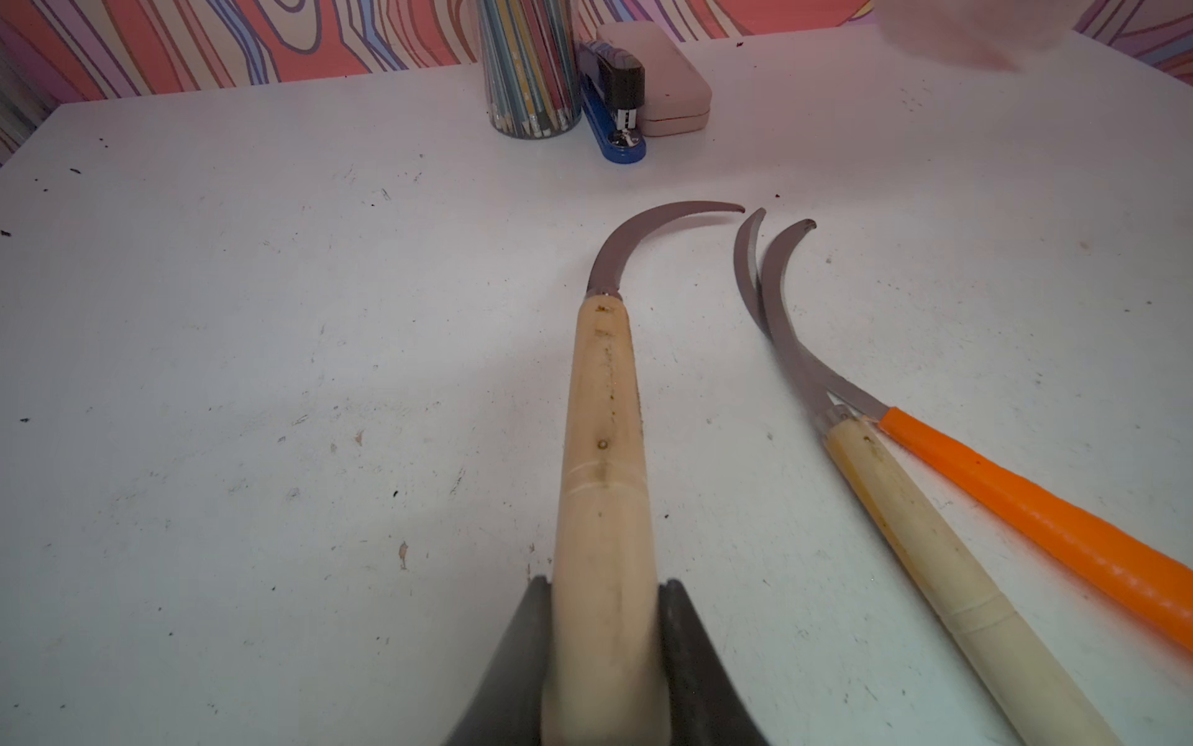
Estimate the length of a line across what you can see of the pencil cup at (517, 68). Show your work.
Real span ≈ 7.3 cm
Opposite edges: (485, 72), (574, 62)
Span in pixels = √((574 − 485)² + (72 − 62)²) = 90 px
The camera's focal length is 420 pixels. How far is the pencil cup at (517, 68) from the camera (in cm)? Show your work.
Depth = focal length × real span ÷ span in pixels = 420 × 7.3 ÷ 90 = 34.1 cm
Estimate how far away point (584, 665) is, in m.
0.069
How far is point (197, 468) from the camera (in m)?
0.202
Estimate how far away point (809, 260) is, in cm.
28.4
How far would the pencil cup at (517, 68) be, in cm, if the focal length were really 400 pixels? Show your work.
Depth = focal length × real span ÷ span in pixels = 400 × 7.3 ÷ 90 = 32.4 cm
